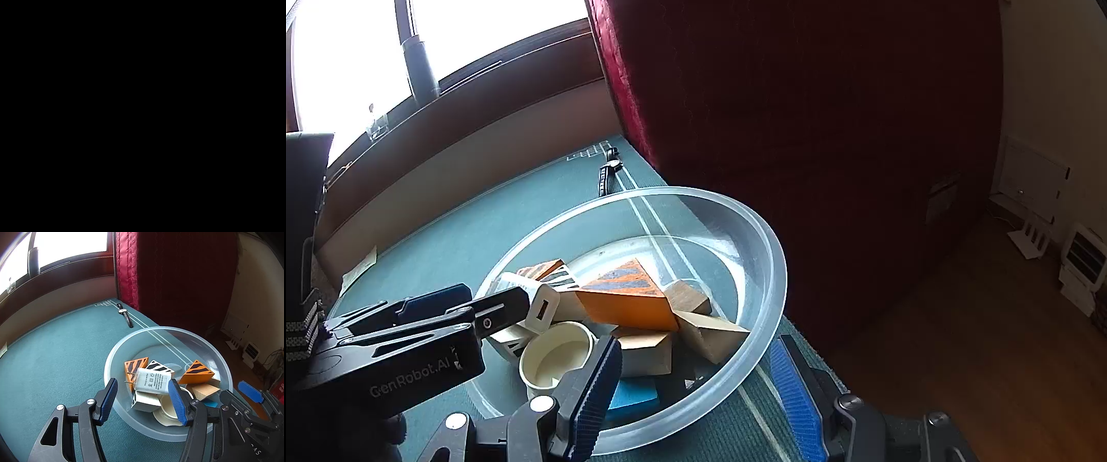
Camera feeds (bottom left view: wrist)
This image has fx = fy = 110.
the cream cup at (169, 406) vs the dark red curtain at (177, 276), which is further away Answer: The dark red curtain
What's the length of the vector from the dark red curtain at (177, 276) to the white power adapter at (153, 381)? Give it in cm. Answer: 44.3 centimeters
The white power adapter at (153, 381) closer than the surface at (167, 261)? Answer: Yes
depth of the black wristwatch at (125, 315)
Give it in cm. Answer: 31.6 centimeters
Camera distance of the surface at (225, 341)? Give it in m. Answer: 1.429 meters
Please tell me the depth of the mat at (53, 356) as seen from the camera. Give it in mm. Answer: 206 millimeters
